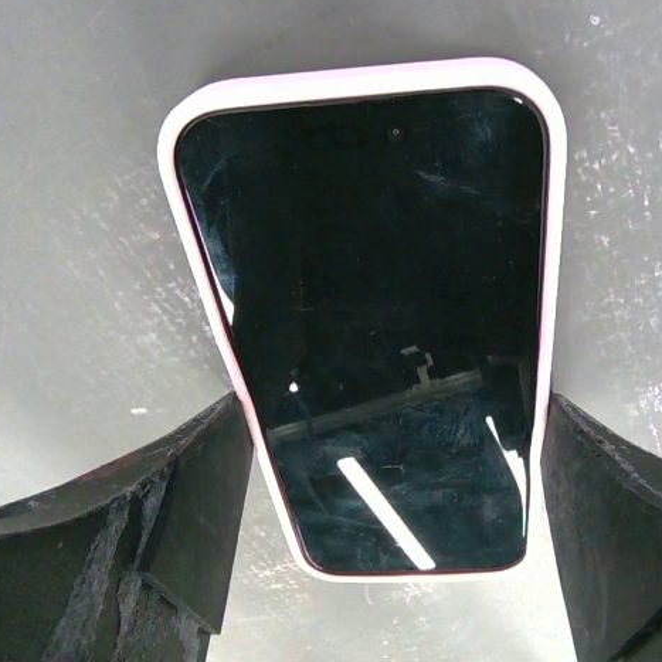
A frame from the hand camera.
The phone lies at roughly 107 millimetres from the camera.
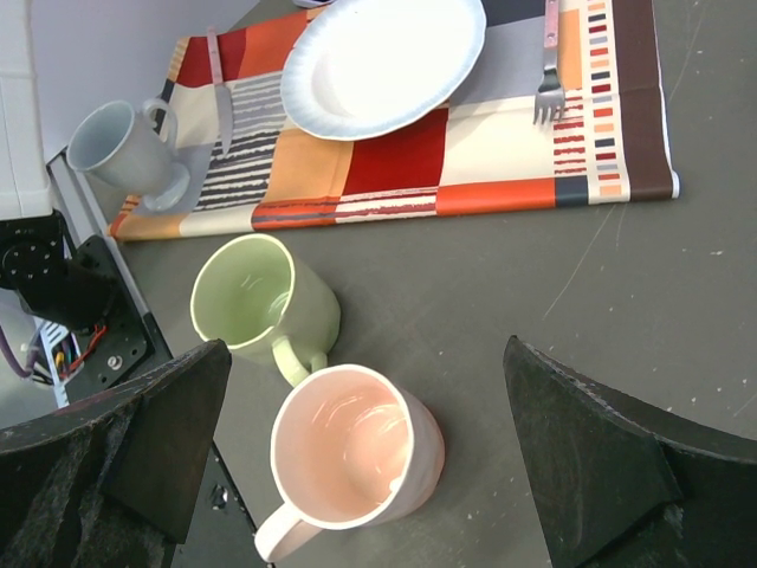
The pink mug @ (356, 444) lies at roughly 333 millimetres from the camera.
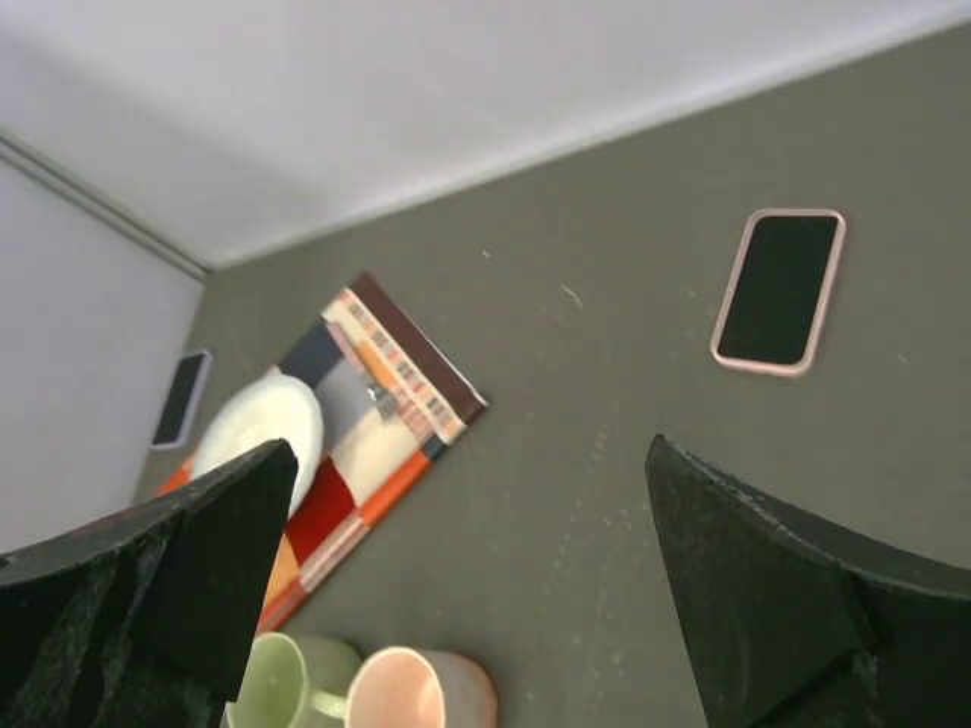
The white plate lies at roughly 723 millimetres from the camera.
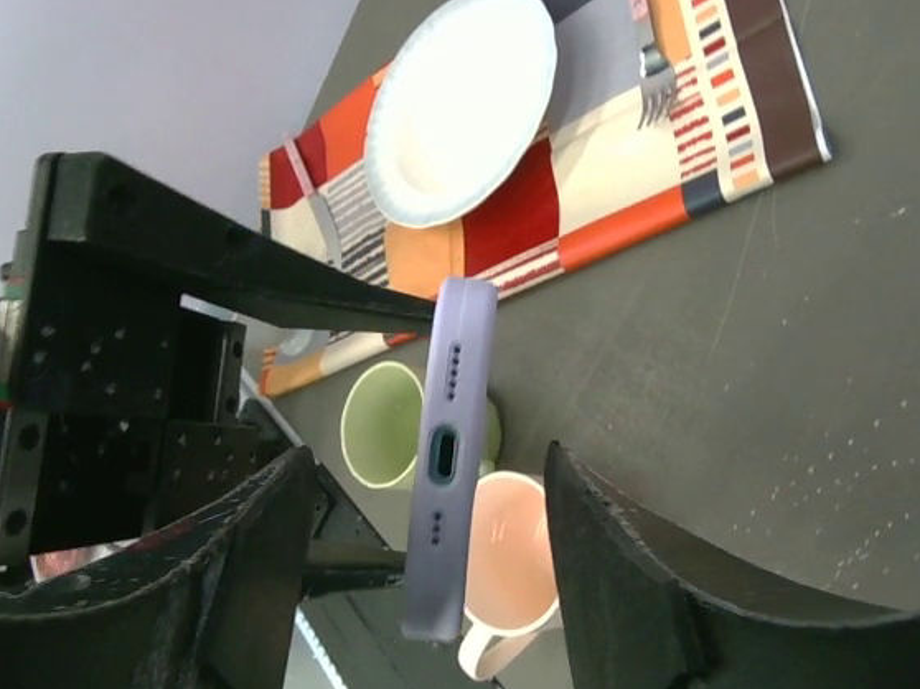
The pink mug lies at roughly 396 millimetres from the camera.
